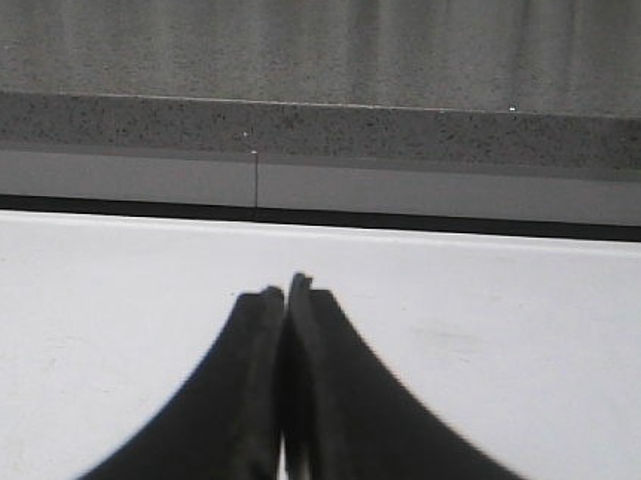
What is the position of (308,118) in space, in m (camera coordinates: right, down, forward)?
(-0.008, -0.085, 0.501)

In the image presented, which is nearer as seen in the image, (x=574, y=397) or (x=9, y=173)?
(x=574, y=397)

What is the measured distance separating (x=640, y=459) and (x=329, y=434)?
1.078 ft

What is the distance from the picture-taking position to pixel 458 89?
1.754 feet

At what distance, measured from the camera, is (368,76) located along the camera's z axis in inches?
21.97

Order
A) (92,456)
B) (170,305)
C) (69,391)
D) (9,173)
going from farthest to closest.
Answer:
(9,173), (170,305), (69,391), (92,456)

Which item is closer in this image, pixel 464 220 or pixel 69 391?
pixel 69 391

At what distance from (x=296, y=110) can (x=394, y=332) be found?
166 mm

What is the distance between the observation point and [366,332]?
439mm

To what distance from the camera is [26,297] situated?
45.0 centimetres

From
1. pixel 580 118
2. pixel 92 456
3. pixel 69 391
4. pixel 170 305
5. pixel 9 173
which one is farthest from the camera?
pixel 9 173

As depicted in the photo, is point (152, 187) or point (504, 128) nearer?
point (504, 128)

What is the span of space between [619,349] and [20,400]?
0.327 m

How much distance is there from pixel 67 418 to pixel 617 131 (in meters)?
0.384

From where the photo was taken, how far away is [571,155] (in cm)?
50.7

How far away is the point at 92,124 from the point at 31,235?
91mm

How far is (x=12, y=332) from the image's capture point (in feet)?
1.378

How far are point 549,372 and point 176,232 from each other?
0.879ft

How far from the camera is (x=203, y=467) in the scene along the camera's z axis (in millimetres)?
72

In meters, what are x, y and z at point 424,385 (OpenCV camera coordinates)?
(0.055, 0.076, 0.400)

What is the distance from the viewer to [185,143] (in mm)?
514

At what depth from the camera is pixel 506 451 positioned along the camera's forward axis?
0.363 metres

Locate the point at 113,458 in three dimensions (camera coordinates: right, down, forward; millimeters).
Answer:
(-20, 21, 74)
